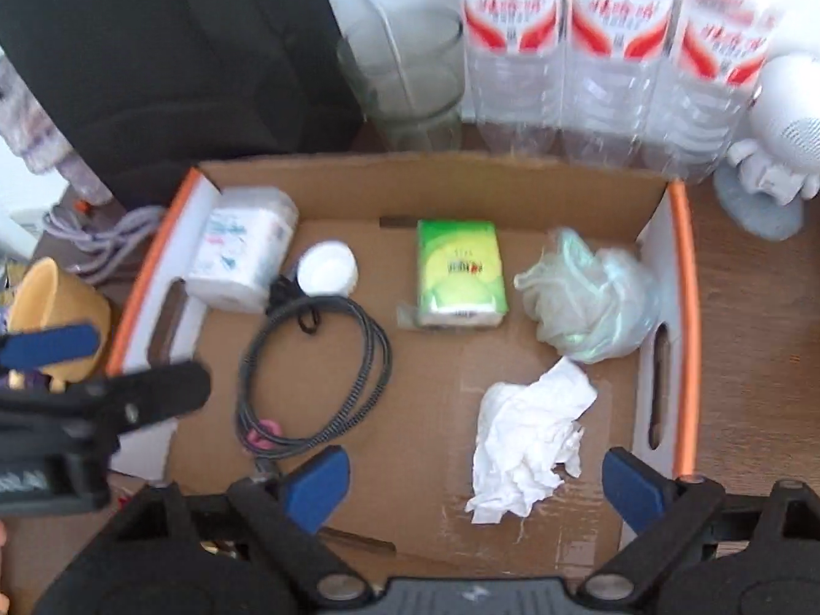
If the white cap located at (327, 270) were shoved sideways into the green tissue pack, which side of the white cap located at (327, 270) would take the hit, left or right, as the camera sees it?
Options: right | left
right
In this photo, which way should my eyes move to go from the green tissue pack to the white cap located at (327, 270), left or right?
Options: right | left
left
